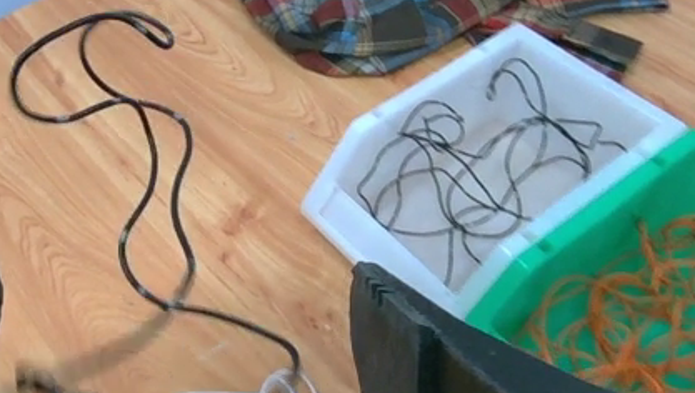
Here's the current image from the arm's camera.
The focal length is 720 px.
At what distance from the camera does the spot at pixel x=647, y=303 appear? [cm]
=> 44.1 centimeters
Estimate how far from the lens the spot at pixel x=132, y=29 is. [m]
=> 0.598 meters
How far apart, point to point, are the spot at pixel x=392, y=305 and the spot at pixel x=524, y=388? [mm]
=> 35 millimeters
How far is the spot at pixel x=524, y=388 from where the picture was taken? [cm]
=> 8.8 centimeters
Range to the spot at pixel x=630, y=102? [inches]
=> 17.8 inches
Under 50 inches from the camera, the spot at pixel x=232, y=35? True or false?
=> true
